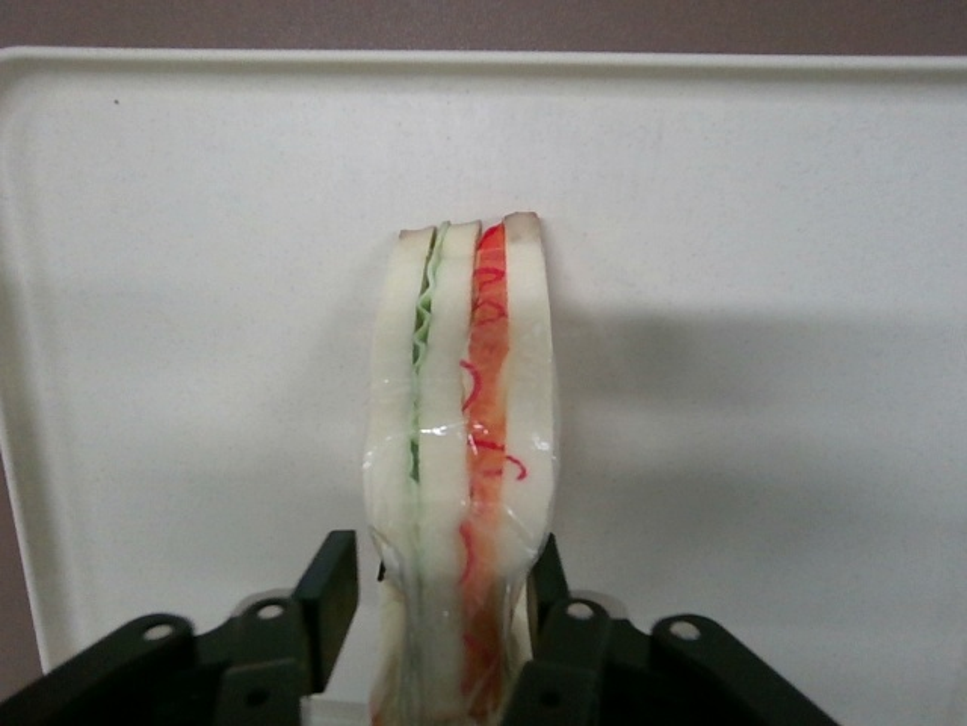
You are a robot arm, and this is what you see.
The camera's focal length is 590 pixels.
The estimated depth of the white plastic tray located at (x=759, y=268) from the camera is 190 mm.
